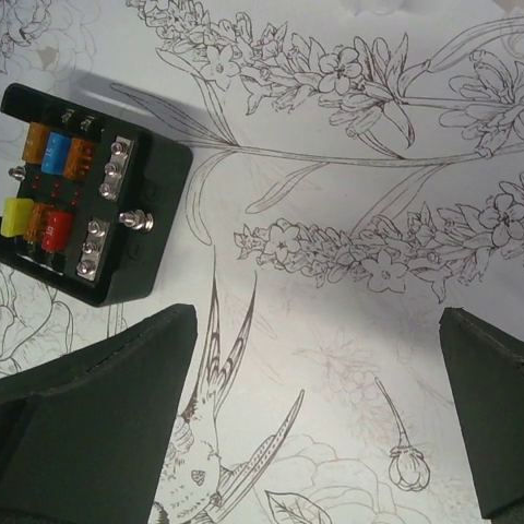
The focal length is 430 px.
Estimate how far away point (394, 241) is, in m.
0.196
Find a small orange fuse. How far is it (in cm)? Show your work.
Pixel: (82, 150)
Endpoints: (74, 180), (84, 140)
Apparent size = √((84 - 74)² + (180 - 140)²) = 41 px
Real size ≈ 1.9 cm
Distance from the camera = focal length × real size / apparent size = 430 × 1.9 / 41 = 19.9 cm
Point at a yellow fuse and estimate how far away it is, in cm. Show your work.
Pixel: (19, 207)
Endpoints: (13, 236), (20, 198)
Apparent size = √((20 - 13)² + (236 - 198)²) = 39 px
Real size ≈ 1.9 cm
Distance from the camera = focal length × real size / apparent size = 430 × 1.9 / 39 = 20.9 cm
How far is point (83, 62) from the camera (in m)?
0.232
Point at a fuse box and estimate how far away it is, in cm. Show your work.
Pixel: (86, 223)
Endpoints: (46, 283), (104, 115)
Apparent size = √((104 - 46)² + (283 - 115)²) = 178 px
Real size ≈ 8.5 cm
Distance from the camera = focal length × real size / apparent size = 430 × 8.5 / 178 = 20.5 cm
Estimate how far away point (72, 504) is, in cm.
7.9
